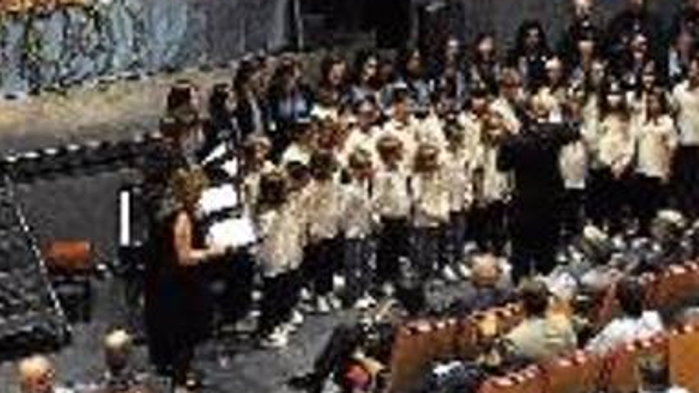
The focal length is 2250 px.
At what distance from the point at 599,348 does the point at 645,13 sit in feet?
18.0

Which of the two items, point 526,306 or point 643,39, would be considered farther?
point 643,39

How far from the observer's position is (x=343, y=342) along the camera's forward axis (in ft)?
39.1

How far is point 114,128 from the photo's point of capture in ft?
49.1

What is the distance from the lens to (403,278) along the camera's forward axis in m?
14.1

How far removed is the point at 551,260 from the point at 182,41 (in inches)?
138

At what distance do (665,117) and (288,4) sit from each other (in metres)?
3.59

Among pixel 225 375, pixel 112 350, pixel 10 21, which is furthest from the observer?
pixel 10 21

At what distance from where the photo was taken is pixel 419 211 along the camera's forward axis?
1366 centimetres

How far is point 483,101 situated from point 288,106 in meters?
1.21

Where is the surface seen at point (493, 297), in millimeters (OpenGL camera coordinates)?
(751, -527, -11837)

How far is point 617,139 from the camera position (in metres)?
14.2

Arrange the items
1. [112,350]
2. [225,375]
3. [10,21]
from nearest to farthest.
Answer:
[112,350]
[225,375]
[10,21]

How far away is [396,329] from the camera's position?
37.0 feet

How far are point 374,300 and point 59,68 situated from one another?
3.13 m

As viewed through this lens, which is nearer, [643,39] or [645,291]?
[645,291]

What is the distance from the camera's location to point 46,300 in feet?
44.5

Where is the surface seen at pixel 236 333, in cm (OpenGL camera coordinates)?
(-67, -82, -1338)

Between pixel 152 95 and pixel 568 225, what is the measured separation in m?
3.11

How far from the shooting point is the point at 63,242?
14190 mm

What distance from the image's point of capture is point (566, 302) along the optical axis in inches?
449

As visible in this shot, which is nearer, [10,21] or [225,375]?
[225,375]

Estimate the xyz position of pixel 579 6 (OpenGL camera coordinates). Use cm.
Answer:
(159, 132, -1572)
